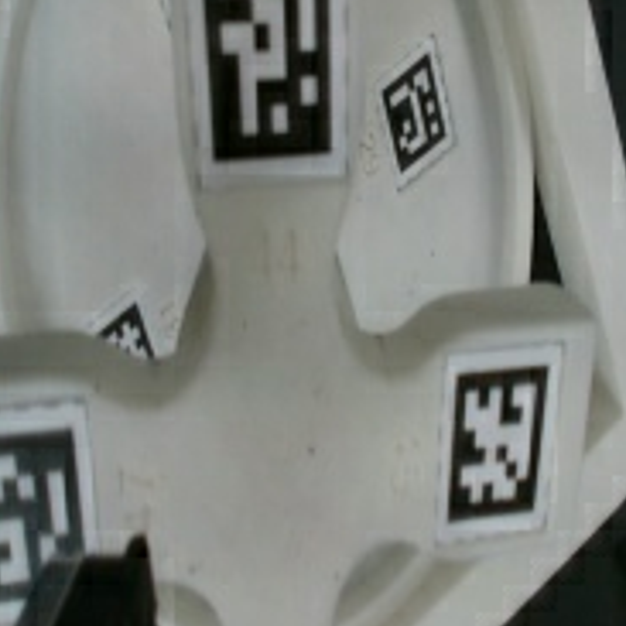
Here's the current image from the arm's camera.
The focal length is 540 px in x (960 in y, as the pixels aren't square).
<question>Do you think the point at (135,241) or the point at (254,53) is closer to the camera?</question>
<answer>The point at (254,53)</answer>
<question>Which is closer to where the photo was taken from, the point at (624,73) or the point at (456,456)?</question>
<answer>The point at (456,456)</answer>
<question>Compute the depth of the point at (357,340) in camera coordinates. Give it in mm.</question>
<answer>Roughly 101mm</answer>
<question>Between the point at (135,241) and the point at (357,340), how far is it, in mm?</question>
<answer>Roughly 134mm</answer>
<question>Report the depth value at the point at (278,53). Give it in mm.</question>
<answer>Roughly 84mm</answer>
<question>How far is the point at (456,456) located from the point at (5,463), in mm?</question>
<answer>Roughly 81mm</answer>
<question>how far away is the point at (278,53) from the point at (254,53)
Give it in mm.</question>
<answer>Roughly 4mm</answer>
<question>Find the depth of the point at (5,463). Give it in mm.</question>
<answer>Roughly 94mm</answer>
